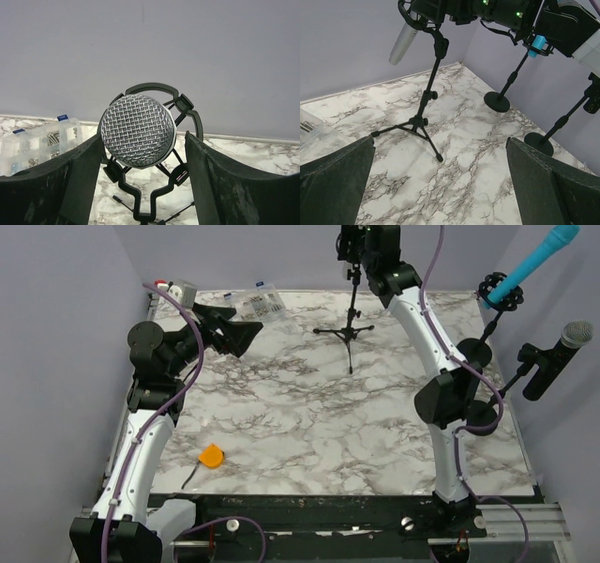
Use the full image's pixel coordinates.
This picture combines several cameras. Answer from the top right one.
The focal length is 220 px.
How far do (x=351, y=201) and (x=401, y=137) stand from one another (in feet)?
1.640

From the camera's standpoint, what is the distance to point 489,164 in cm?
64.7

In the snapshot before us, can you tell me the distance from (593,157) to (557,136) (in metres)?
0.140

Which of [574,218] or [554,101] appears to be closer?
[574,218]

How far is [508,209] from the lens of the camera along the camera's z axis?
55.8cm

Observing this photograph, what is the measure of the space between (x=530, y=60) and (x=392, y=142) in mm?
605

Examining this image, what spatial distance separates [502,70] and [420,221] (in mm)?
692

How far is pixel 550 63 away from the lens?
31.83 inches

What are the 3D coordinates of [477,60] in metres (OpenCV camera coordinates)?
(0.126, -0.236, 1.013)

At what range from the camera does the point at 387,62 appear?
71.9 centimetres

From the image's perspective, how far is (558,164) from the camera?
0.096 metres

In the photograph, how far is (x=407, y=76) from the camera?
2.694 feet

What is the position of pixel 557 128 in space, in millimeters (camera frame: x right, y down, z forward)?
(347, 52, 708)

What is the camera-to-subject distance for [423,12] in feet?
1.315

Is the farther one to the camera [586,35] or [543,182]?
[586,35]

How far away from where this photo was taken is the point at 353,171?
0.118 metres

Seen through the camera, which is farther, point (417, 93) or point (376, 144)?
point (417, 93)
